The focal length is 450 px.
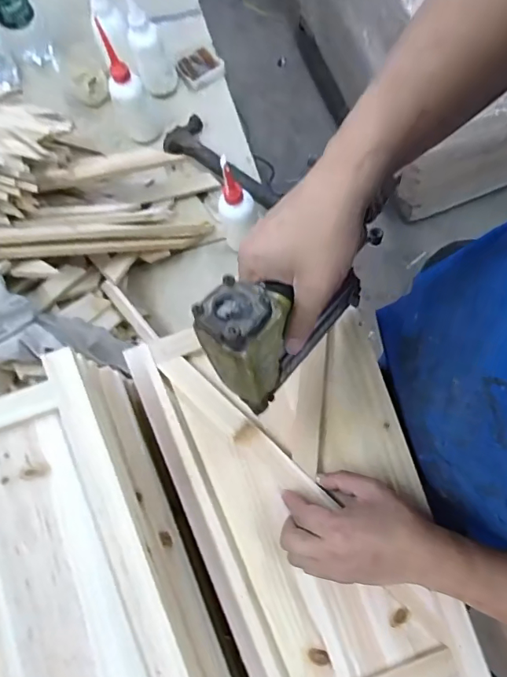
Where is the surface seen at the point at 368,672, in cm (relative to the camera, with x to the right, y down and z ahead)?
(11.1, 32.6, 36.6)

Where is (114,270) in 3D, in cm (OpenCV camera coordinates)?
(-20.2, -8.3, 79.3)

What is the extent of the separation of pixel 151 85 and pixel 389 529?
0.866m

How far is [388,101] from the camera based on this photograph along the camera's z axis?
12.61 inches

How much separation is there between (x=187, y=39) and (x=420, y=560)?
0.994 meters

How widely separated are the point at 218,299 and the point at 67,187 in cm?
62.6

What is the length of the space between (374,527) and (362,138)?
297mm

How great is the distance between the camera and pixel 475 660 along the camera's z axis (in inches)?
13.63

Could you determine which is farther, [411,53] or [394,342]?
[394,342]

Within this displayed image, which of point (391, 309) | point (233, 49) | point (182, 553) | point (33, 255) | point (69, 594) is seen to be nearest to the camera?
point (69, 594)

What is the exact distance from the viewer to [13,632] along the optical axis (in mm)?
368

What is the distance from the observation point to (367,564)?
1.193 ft

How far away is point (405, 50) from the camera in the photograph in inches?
12.55

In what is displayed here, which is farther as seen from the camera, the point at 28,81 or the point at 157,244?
the point at 28,81

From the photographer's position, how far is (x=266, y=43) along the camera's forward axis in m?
1.930

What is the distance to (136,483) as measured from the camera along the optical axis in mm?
446

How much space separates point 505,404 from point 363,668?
0.295 m

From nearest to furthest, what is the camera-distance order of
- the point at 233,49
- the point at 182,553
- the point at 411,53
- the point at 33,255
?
1. the point at 411,53
2. the point at 182,553
3. the point at 33,255
4. the point at 233,49

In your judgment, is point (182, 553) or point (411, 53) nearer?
point (411, 53)

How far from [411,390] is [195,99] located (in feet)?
2.421

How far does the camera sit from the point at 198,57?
100.2 cm

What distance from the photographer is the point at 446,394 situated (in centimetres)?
35.7

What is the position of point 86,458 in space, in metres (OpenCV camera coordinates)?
(-0.145, 0.118, 0.425)
